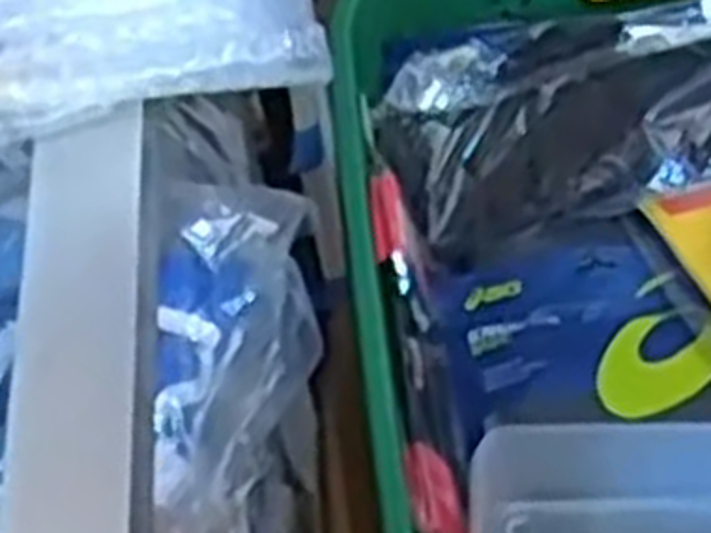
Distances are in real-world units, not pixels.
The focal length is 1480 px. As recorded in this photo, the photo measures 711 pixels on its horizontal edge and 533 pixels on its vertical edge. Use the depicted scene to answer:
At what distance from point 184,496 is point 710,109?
0.50 metres

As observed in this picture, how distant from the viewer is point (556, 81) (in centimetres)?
96.3

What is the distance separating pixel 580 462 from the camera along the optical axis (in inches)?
31.60

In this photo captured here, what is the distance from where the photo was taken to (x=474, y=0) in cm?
101.8

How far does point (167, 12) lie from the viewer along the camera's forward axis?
0.55m

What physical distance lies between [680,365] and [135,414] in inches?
17.91

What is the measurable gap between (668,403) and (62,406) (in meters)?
0.45

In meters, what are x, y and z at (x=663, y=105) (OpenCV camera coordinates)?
(0.200, -0.105, 0.948)

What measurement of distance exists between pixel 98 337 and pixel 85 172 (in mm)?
75

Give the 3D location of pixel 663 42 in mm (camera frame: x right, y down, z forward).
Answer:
(205, -150, 970)

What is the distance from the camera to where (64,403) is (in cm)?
51.1

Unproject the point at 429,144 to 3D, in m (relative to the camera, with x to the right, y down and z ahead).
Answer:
(0.049, -0.080, 0.969)

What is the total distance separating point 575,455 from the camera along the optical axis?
801 mm

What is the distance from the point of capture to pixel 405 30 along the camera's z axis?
1011 millimetres

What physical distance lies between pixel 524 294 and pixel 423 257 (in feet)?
0.23

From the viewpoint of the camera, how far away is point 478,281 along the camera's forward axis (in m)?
0.95

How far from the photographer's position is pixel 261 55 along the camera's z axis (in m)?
0.57
